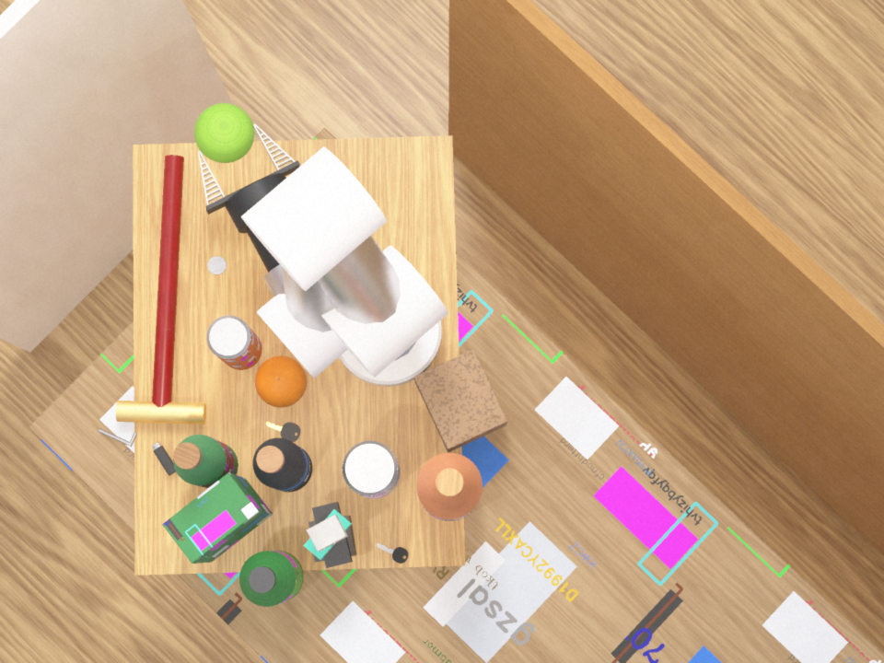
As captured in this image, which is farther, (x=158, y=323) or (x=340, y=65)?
(x=340, y=65)

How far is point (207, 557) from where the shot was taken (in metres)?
2.008

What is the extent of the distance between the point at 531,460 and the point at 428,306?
31.7cm

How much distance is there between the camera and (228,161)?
2006 millimetres

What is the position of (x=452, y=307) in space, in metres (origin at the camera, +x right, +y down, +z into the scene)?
(0.014, -0.031, 2.144)

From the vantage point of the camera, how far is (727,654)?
2.090 m

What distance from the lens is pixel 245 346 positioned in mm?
2005

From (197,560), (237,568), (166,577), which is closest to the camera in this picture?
(197,560)

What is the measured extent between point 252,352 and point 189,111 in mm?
788

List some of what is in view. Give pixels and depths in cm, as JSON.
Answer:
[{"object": "key", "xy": [287, 430], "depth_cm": 212.2}, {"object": "plug", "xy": [164, 459], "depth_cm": 211.1}]

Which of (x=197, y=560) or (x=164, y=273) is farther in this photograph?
(x=164, y=273)

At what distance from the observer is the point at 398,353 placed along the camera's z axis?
1.925m

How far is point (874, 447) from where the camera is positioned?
7.882 ft

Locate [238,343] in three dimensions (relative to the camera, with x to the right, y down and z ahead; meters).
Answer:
(-0.242, 0.015, 2.004)

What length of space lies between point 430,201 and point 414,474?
13.85 inches

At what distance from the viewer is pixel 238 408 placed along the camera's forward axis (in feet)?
6.983

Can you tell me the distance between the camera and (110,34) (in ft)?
7.269

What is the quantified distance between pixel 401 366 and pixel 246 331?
0.691ft
